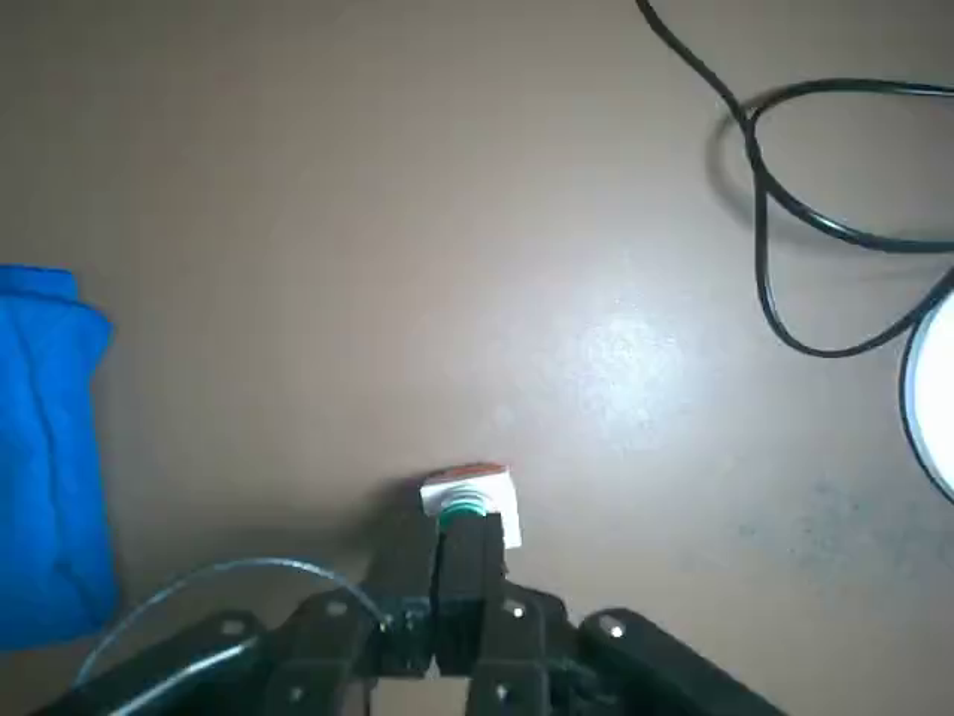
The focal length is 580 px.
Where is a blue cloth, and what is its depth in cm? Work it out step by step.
Location: (57, 585)
Edges: (58, 270), (58, 640)
Apparent size = 640 - 270 = 370 px
True size ≈ 17.2 cm
Distance = focal length · true size / apparent size = 580 · 17.2 / 370 = 27.0 cm
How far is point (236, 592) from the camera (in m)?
0.281
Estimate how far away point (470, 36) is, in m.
0.276
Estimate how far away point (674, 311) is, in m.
0.274
